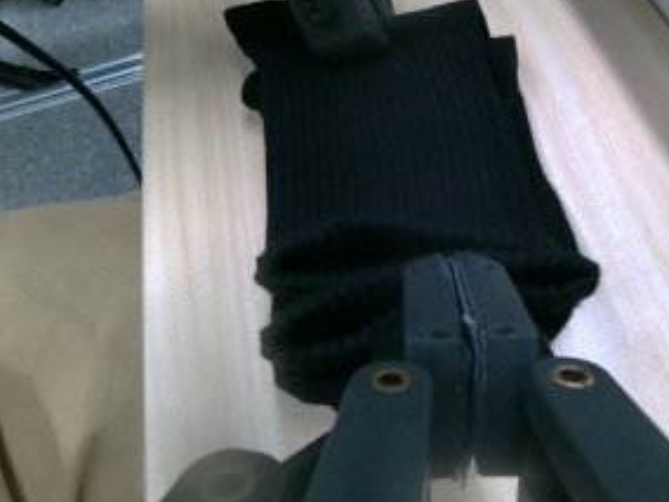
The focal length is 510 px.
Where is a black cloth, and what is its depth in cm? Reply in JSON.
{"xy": [406, 177], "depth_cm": 15.8}
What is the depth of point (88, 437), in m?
0.249
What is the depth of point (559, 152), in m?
0.168
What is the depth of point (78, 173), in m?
1.012
